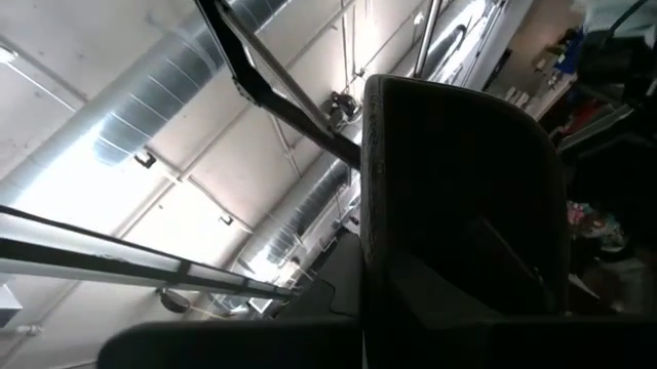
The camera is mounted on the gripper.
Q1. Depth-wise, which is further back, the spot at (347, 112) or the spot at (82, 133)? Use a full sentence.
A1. Measured from the camera, the farther of the spot at (347, 112) and the spot at (82, 133) is the spot at (347, 112).

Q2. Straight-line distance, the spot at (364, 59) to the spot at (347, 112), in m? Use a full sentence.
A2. Measured in 3D, the distance from the spot at (364, 59) to the spot at (347, 112) is 0.72 meters.

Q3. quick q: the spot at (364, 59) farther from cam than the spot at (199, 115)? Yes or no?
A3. yes

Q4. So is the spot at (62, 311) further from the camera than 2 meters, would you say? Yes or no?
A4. yes

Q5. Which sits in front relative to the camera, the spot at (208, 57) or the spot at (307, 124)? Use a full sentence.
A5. Comparing the spot at (208, 57) and the spot at (307, 124), the smaller distance from the camera belongs to the spot at (307, 124).

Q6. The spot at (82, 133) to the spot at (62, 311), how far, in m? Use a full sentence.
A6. The vector from the spot at (82, 133) to the spot at (62, 311) has a length of 1.72 meters.

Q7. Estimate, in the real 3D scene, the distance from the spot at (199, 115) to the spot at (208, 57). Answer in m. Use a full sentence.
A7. The distance separating the spot at (199, 115) and the spot at (208, 57) is roughly 1.00 meters.

